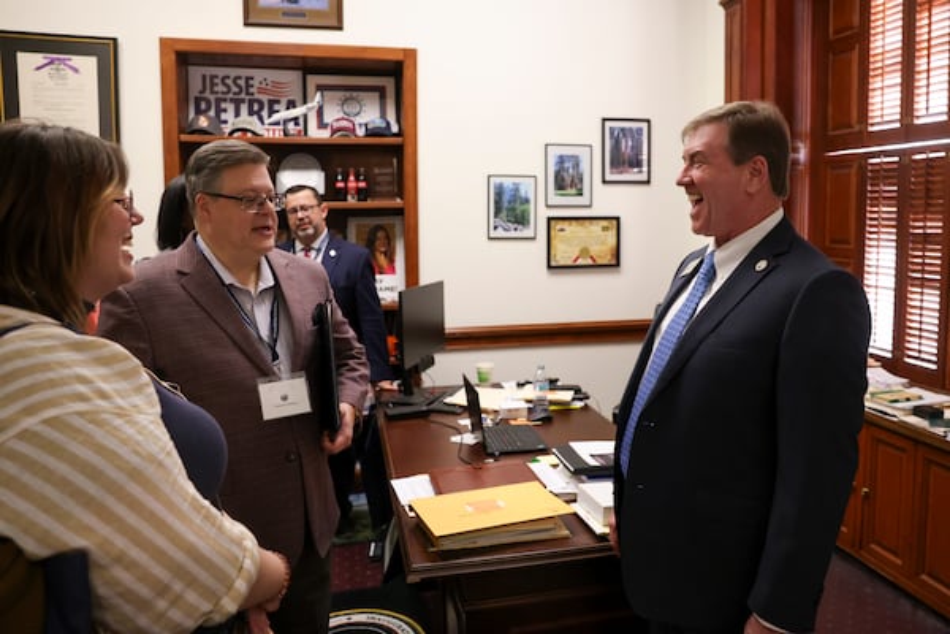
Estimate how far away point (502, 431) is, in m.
2.584
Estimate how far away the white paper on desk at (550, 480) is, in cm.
215.9
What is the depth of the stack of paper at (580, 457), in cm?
224.6
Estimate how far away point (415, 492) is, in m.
2.090
